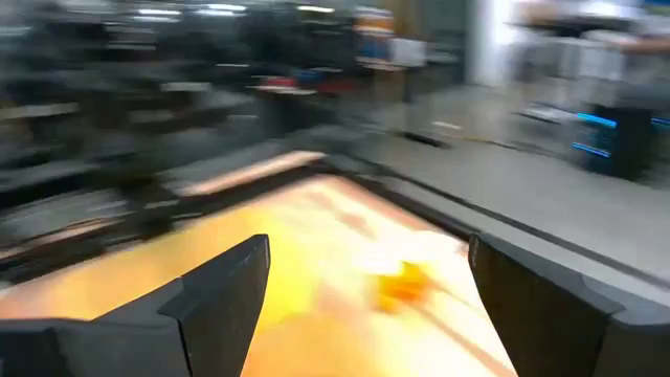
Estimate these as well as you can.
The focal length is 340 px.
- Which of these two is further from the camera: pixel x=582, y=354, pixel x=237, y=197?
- Looks like pixel x=237, y=197.
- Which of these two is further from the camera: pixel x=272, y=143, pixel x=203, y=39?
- Looks like pixel x=272, y=143.
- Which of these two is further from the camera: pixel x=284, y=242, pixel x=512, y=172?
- Looks like pixel x=512, y=172.
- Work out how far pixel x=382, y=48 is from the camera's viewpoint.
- I'd estimate 3.04 metres.
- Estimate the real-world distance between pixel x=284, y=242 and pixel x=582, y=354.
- Somewhere around 0.50 metres.
